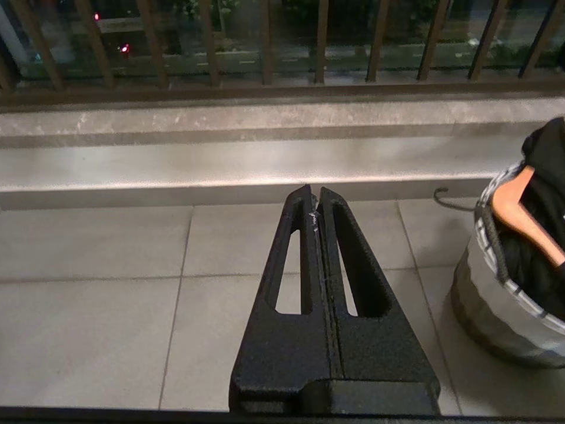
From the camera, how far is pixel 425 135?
92.7 centimetres

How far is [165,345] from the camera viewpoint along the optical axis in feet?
2.748

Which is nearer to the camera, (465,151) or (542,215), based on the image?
(542,215)

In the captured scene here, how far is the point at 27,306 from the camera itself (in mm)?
908

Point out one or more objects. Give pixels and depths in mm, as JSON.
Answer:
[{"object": "laundry basket", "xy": [497, 318], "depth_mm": 654}]

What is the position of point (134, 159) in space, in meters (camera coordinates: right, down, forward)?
(-0.385, -0.136, 0.997)

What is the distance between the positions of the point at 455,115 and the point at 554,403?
64.9 cm

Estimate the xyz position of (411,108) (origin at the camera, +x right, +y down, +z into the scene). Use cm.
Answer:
(31.6, -25.6, 94.4)

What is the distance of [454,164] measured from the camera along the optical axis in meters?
1.034

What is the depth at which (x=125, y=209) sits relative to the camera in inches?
43.30

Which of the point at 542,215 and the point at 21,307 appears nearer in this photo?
the point at 542,215

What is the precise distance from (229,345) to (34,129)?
27.16 inches

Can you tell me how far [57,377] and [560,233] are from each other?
3.265ft

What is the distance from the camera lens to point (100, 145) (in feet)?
3.043

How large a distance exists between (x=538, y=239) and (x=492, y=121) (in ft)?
1.358

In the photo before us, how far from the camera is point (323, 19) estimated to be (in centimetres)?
83.0

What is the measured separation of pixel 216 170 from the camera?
1030 millimetres

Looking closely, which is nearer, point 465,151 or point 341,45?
point 341,45
